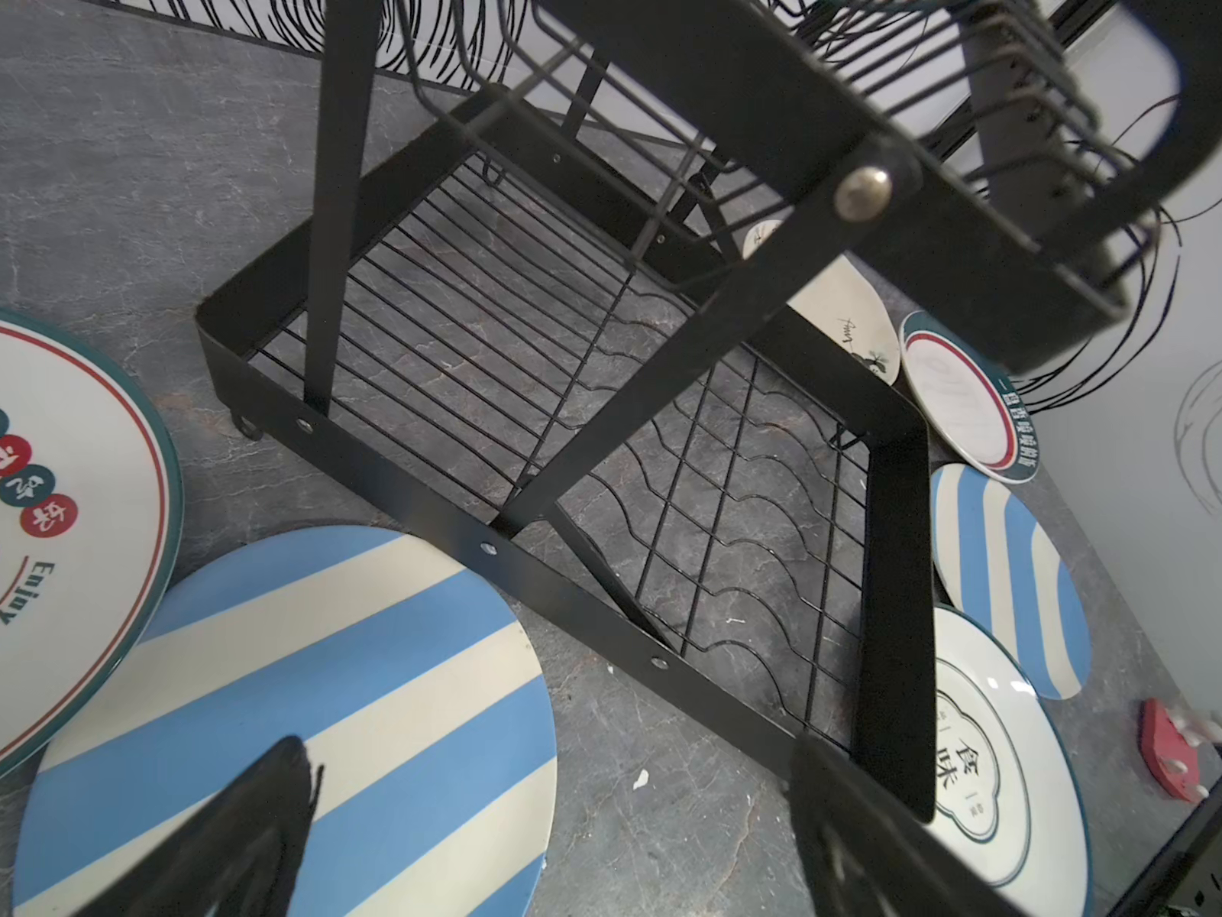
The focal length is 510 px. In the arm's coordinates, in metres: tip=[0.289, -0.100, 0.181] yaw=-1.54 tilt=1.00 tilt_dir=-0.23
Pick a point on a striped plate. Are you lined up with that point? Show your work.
Striped plate: at (337, 635)
Going straight down, the gripper lands at: (405, 761)
Gap right in the picture ≈ -0.038 m
Gap up in the picture ≈ 0.050 m
Picture right, in the arm's axes = (cos(yaw), sin(yaw)) = (cos(-1.54), sin(-1.54)) = (0.031, -1.000)
Picture up, in the arm's axes = (-sin(yaw), cos(yaw)) = (1.000, 0.031)
Move = gap right * picture right + gap up * picture up = -0.038 * (0.031, -1.000) + 0.050 * (1.000, 0.031) = (0.049, 0.040) m
Target = tip + move = (0.289, -0.100) + (0.049, 0.040) = (0.338, -0.060) m
Length of the move = sqrt(0.049^2 + 0.040^2) = 0.063 m
Lined up (within 0.02 m)? 0.063 >= 0.02, so no
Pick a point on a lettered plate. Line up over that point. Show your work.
Lettered plate: at (5, 482)
Going straight down, the gripper lands at: (405, 761)
Gap right in the picture ≈ -0.180 m
Gap up in the picture ≈ 0.100 m
Picture right, in the arm's axes = (cos(yaw), sin(yaw)) = (cos(-1.54), sin(-1.54)) = (0.031, -1.000)
Picture up, in the arm's axes = (-sin(yaw), cos(yaw)) = (1.000, 0.031)
Move = gap right * picture right + gap up * picture up = -0.180 * (0.031, -1.000) + 0.100 * (1.000, 0.031) = (0.094, 0.183) m
Target = tip + move = (0.289, -0.100) + (0.094, 0.183) = (0.383, 0.083) m
Length of the move = sqrt(0.094^2 + 0.183^2) = 0.206 m
Already lined up (within 0.02 m)? 0.206 >= 0.02, so no
